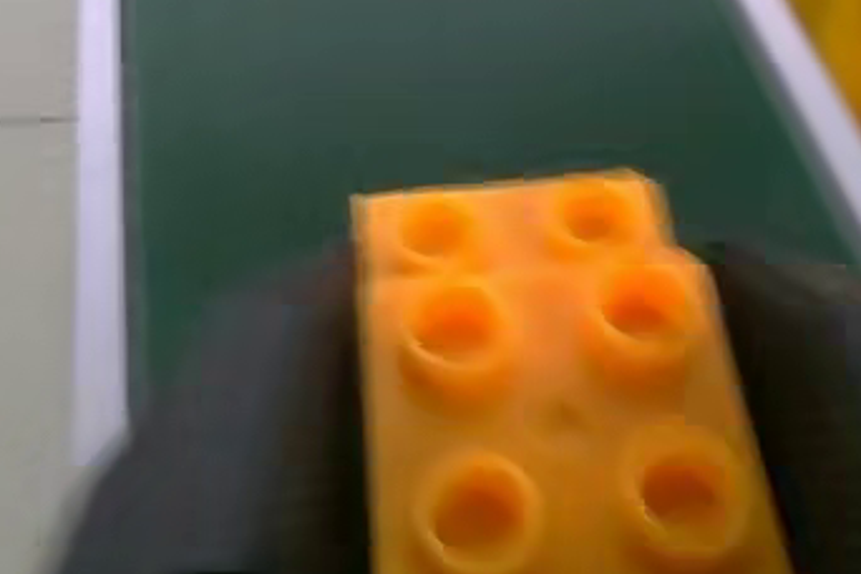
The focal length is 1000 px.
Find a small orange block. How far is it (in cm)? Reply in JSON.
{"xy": [570, 487], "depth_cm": 7.8}
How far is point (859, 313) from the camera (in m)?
0.08
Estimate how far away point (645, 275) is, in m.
0.09
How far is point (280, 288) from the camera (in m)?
0.09
